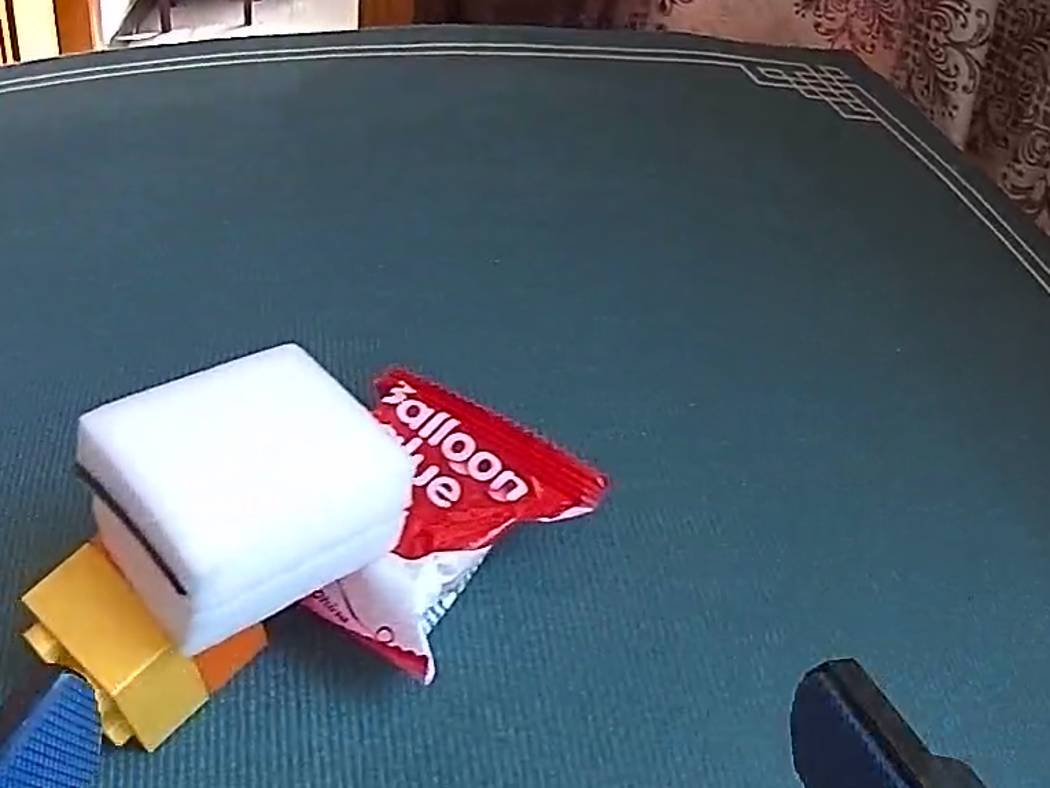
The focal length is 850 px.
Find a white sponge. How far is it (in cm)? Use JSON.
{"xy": [242, 485], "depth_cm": 14.7}
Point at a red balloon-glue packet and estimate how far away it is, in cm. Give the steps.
Pixel: (486, 472)
Edges: (370, 647), (501, 417)
Size in the image = √((501 − 370)² + (647 − 417)²) = 265 px
True size ≈ 6.3 cm
Depth = focal length × true size / size in the image = 850 × 6.3 / 265 = 20.2 cm
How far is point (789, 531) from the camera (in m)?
0.222
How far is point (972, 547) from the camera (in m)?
0.221
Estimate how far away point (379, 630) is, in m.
0.178
